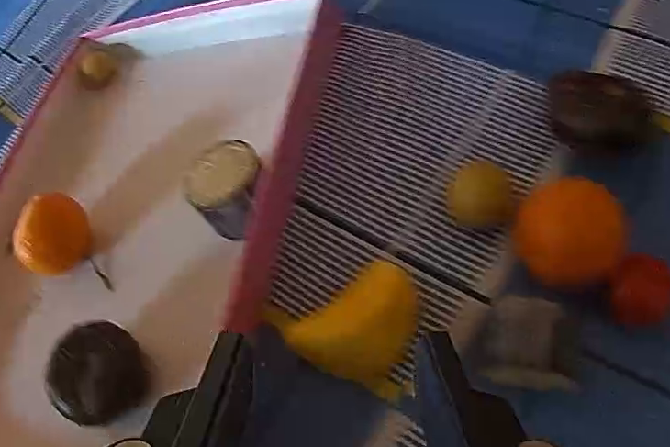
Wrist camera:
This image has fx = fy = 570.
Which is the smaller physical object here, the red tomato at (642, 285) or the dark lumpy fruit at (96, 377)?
red tomato

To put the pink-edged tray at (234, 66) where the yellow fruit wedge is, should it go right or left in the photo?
right

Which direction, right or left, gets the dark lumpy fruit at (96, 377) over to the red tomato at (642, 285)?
right

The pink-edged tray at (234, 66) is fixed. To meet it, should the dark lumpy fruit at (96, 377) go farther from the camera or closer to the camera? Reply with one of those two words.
farther

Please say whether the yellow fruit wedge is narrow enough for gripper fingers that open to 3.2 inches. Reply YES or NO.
YES

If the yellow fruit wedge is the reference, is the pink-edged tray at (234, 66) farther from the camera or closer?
farther

